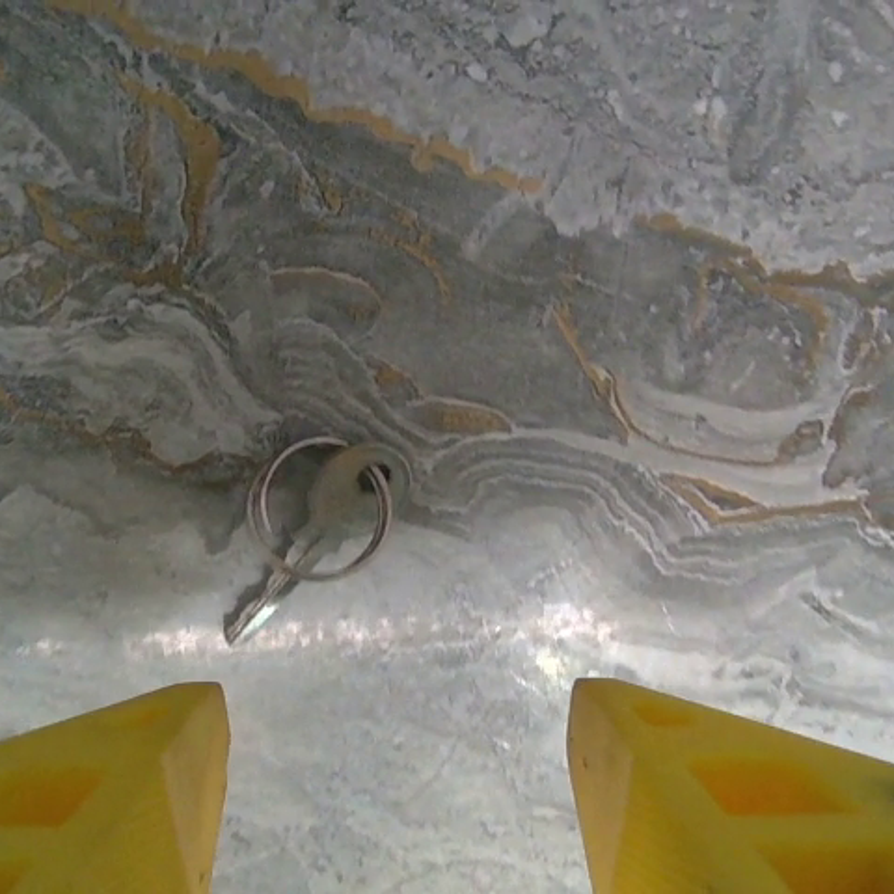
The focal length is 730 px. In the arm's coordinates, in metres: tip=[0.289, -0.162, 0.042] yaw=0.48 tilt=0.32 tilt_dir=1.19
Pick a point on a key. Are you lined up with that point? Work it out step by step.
Key: pixel (345, 507)
Where the gripper would land: (353, 621)
Gap right in the picture ≈ -0.002 m
Gap up in the picture ≈ 0.020 m
Picture right, in the arm's axes = (cos(yaw), sin(yaw)) = (cos(0.48), sin(0.48)) = (0.887, 0.462)
Picture up, in the arm's axes = (-sin(yaw), cos(yaw)) = (-0.462, 0.887)
Move = gap right × picture right + gap up × picture up = -0.002 × (0.887, 0.462) + 0.020 × (-0.462, 0.887) = (-0.011, 0.017) m
New position = tip + move = (0.289, -0.162) + (-0.011, 0.017) = (0.278, -0.145) m
Distance to move = √((-0.011)² + 0.017²) = 0.02025 m
Lined up (within 0.02 m)? 0.02025 ≥ 0.02, so no
